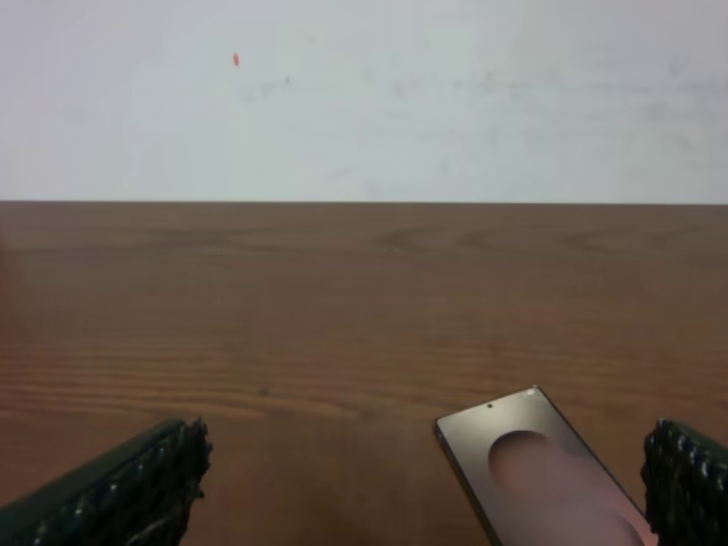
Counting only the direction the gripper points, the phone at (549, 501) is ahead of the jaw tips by 10.8cm.
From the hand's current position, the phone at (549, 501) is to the right.
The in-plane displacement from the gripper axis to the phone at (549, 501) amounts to 6.5cm right and 14.8cm down.
